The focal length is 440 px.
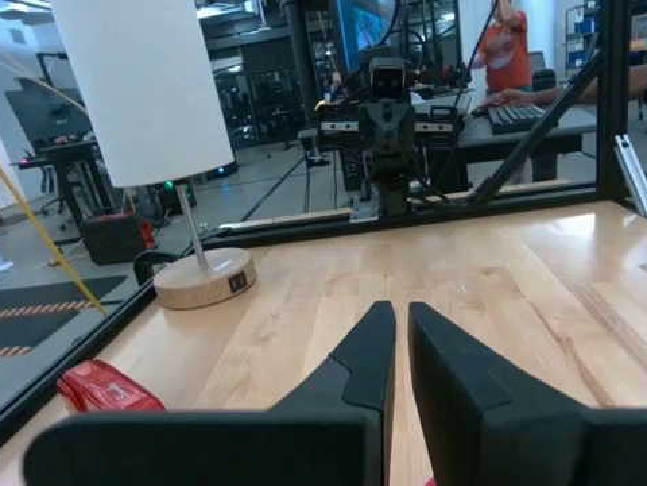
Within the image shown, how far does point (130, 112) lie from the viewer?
1.707 ft

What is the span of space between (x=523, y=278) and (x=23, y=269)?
462.6cm

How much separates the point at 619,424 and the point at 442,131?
0.575 meters

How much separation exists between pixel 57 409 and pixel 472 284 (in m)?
0.448

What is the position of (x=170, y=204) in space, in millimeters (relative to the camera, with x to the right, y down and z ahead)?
(-1538, -390, 4583)

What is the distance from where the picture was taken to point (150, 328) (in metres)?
0.562

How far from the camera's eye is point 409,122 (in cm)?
54.6

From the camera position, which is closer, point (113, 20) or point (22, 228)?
point (113, 20)

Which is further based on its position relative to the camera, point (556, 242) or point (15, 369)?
point (15, 369)

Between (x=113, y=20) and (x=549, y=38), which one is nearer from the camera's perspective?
(x=113, y=20)

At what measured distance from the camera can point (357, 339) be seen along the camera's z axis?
8.3 cm

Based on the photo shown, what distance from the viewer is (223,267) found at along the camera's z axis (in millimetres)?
626

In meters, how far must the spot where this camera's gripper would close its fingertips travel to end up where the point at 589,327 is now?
0.359

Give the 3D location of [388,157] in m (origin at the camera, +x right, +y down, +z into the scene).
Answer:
(0.108, -0.139, 0.706)

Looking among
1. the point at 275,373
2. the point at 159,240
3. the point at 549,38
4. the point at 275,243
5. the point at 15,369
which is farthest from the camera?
the point at 549,38

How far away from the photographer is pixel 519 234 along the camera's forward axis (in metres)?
0.621

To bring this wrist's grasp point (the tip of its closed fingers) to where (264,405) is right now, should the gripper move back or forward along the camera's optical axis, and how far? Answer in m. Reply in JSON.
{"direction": "forward", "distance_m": 0.269}

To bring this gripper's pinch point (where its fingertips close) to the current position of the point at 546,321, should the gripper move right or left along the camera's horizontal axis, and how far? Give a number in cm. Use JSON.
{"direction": "right", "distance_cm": 19.7}

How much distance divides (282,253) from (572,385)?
49.7 cm

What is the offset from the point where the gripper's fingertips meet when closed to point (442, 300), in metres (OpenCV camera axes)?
(0.116, 0.045, 0.376)

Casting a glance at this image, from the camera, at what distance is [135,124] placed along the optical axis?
1.721ft

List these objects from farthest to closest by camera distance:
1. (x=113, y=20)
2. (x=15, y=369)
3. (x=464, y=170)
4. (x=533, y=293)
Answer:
(x=15, y=369), (x=464, y=170), (x=113, y=20), (x=533, y=293)

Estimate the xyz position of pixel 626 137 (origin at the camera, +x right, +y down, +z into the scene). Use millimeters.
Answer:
(478, -168, 646)

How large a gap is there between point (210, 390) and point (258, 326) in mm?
113

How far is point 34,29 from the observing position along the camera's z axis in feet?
15.442

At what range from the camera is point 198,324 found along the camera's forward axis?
54.4 cm

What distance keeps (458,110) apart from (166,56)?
36.4 cm
